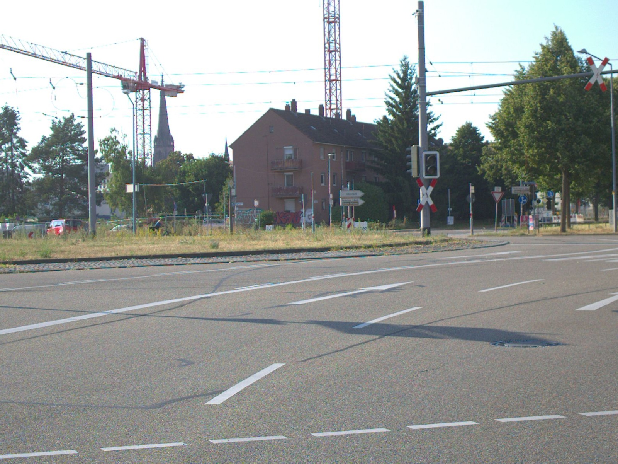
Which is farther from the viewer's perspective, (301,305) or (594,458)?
(301,305)

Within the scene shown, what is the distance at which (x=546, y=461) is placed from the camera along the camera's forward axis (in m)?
8.07

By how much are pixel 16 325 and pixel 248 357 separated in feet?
16.0

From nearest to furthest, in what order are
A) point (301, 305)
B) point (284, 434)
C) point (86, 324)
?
point (284, 434) → point (86, 324) → point (301, 305)

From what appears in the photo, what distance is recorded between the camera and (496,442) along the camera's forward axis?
8689 mm

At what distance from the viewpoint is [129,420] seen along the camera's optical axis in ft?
31.2

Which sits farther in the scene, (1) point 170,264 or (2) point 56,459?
(1) point 170,264

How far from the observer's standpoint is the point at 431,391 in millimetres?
10974

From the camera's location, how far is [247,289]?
919 inches

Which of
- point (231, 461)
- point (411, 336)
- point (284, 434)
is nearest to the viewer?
point (231, 461)

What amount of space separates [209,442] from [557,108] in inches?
2802

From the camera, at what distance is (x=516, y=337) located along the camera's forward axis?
15.3 metres

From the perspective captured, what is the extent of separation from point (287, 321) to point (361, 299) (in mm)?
3590

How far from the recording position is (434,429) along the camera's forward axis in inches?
361

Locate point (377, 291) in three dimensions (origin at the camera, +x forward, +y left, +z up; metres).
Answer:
(22.38, -1.15, -1.00)

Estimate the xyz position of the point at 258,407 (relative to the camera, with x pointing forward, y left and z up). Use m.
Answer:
(10.14, 0.38, -1.33)

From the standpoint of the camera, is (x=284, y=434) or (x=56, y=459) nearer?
(x=56, y=459)

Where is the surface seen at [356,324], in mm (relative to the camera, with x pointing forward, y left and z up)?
(17034, -615, -1177)

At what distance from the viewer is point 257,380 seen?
11530mm

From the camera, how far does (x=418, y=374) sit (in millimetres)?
12067

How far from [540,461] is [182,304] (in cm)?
1256

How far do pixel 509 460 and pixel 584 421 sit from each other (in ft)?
5.30

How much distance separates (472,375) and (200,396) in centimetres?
270
